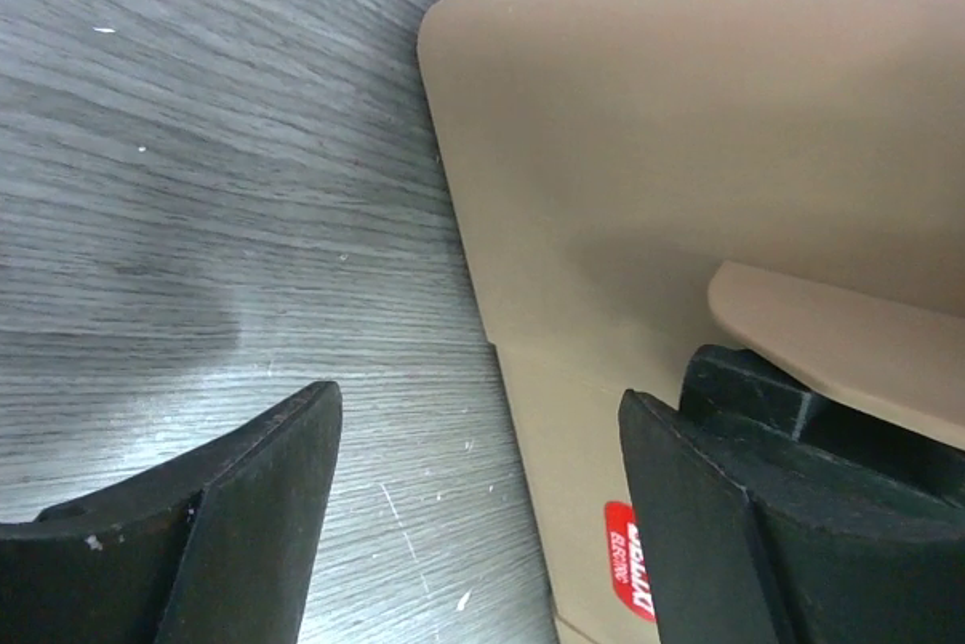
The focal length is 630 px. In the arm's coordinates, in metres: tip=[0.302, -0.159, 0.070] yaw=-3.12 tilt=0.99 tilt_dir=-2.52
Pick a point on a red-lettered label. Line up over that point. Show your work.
Red-lettered label: at (631, 587)
Where the gripper would land: (340, 339)
Error right in the picture: about 0.082 m
Error up in the picture: about -0.117 m
Picture right, in the arm's axes = (cos(yaw), sin(yaw)) = (cos(-3.12), sin(-3.12)) = (-1.000, -0.022)
Picture up, in the arm's axes = (-sin(yaw), cos(yaw)) = (0.022, -1.000)
Move = error right * picture right + error up * picture up = 0.082 * (-1.000, -0.022) + (-0.117) * (0.022, -1.000) = (-0.085, 0.115) m
Target = tip + move = (0.302, -0.159) + (-0.085, 0.115) = (0.217, -0.044) m
Length of the move = sqrt((-0.085)^2 + 0.115^2) = 0.143 m
Lined up before the move (within 0.02 m)? 0.143 >= 0.02, so no
